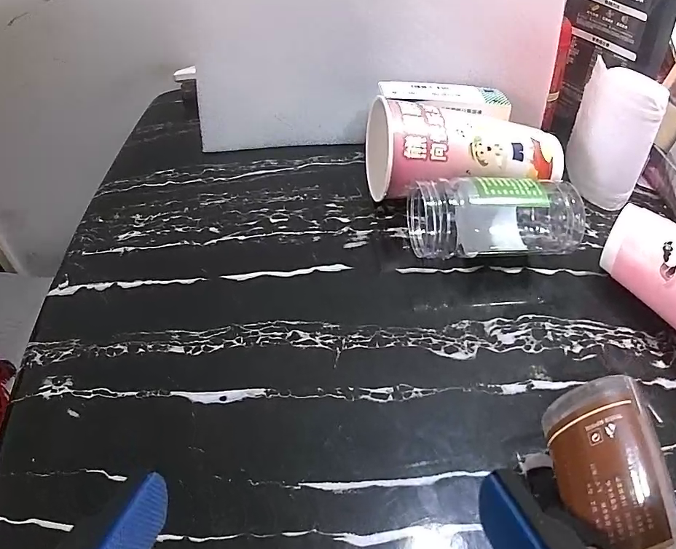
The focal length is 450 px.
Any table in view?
Yes.

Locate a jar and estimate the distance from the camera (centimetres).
x=613, y=467, 16.0 centimetres

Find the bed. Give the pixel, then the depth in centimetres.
The camera can't see the bed from here.

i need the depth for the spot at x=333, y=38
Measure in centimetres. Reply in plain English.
The estimated depth of the spot at x=333, y=38 from the camera is 38.4 centimetres.

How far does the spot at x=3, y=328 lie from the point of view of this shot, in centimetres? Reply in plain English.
The distance from the camera to the spot at x=3, y=328 is 65.7 centimetres.

